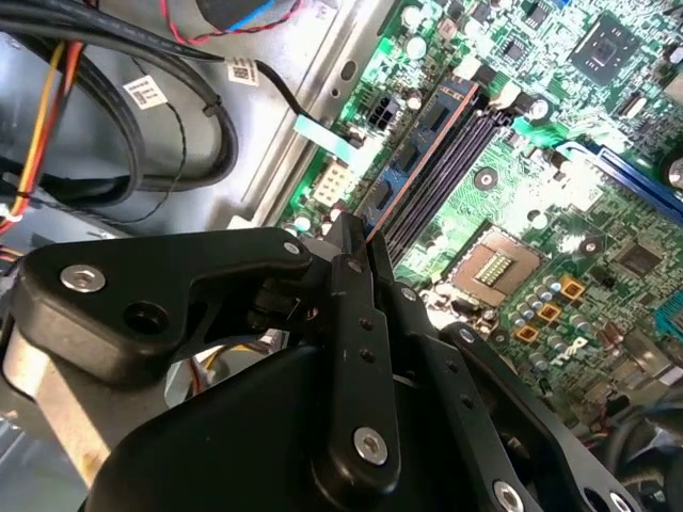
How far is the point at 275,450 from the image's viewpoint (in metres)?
0.06

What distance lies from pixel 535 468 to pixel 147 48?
19.8 centimetres

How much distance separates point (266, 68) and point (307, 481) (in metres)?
0.18

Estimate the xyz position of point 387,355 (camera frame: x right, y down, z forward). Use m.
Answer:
(0.010, 0.020, 0.086)

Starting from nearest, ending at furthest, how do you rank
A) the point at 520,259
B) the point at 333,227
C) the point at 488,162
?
the point at 333,227 → the point at 488,162 → the point at 520,259

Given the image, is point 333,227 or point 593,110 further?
point 593,110

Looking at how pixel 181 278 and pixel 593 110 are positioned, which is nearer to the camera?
pixel 181 278

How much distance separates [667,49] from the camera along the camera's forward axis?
0.18 meters

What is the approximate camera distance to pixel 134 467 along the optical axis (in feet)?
0.17

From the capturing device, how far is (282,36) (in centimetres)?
19.4

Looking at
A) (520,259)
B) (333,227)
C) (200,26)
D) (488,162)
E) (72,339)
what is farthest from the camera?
(520,259)

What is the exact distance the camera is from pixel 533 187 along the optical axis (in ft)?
0.71

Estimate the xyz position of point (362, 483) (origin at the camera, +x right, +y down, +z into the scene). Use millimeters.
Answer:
(3, 31, 57)

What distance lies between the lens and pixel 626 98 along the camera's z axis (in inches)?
7.66

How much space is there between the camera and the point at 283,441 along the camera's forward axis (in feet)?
0.21

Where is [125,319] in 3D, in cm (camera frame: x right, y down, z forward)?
(-3.4, 1.0, 6.7)

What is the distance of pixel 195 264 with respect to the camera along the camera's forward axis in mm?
86

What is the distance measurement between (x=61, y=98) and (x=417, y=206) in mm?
159

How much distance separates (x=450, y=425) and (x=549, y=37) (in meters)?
0.18

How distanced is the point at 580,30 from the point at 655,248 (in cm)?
12.9

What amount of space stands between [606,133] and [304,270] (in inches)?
7.02

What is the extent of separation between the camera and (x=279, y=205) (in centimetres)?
23.0

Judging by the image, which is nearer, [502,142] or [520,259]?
[502,142]
